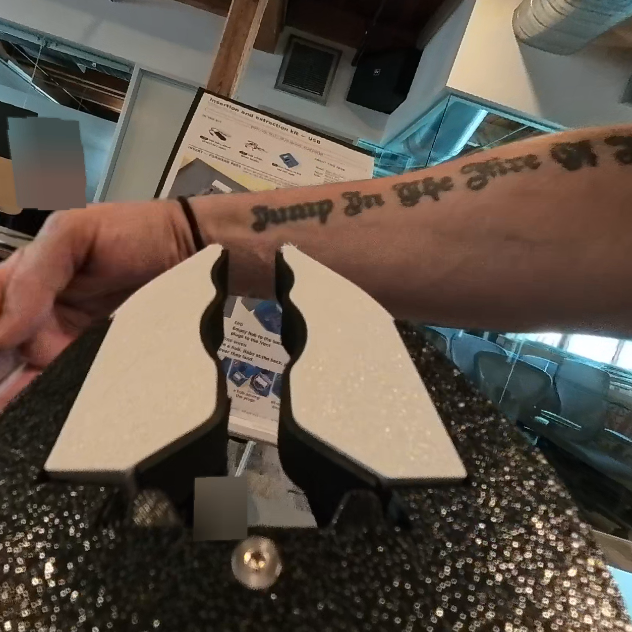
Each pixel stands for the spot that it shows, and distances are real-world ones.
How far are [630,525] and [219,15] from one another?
17.340ft

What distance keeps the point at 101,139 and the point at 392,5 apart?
9.546 ft

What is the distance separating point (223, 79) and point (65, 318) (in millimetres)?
2665

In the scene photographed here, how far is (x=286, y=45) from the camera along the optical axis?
11.727ft

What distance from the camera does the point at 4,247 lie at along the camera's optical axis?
1.54 metres

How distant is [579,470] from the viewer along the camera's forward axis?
152.39 inches

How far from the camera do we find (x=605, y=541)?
3.15m

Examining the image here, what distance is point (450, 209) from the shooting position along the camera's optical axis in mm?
205

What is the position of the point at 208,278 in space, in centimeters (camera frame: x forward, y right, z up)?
(10.4, -2.9, 1.1)

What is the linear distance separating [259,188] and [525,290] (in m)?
0.41

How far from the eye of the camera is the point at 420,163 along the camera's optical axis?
405.2 cm

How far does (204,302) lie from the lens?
9.6cm

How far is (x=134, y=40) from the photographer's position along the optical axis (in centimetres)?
334.5

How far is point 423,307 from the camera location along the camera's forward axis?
22.0 centimetres

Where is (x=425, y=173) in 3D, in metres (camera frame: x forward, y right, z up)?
(0.215, 0.054, 0.075)

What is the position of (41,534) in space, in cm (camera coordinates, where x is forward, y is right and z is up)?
(5.3, -3.8, -2.9)
